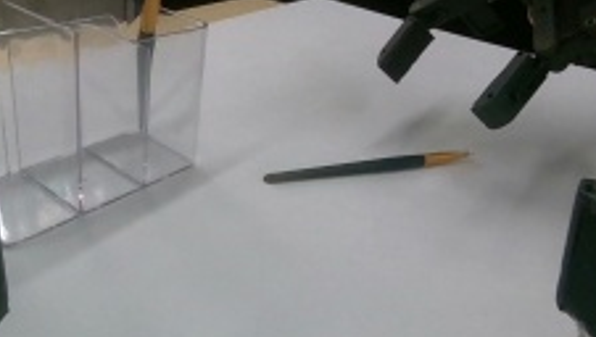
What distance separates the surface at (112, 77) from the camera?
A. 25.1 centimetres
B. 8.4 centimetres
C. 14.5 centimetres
A.
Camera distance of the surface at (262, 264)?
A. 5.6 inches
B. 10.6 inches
B.
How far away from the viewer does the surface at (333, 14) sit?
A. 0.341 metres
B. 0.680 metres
B.
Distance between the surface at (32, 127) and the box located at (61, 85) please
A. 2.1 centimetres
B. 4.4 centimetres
A.
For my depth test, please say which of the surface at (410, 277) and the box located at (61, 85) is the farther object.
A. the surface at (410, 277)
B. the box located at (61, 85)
A.
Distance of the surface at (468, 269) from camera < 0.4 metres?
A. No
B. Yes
B.
